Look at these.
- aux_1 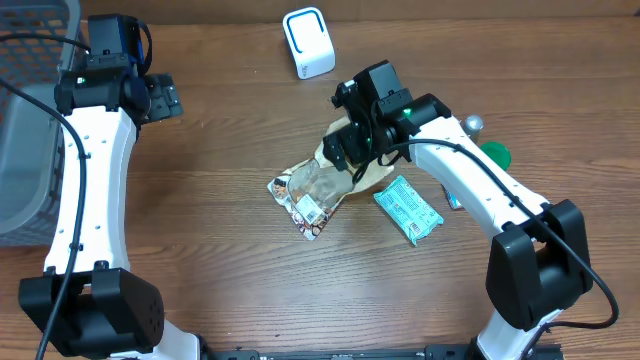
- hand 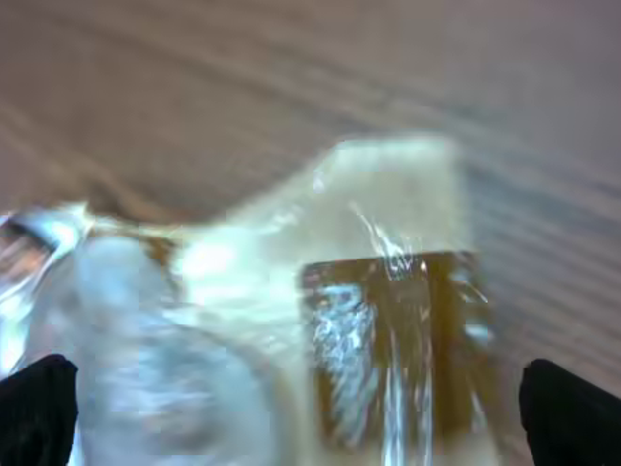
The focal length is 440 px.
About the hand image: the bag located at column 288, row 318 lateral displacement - left 0.4 inches
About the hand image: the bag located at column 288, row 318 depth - 8.2 inches
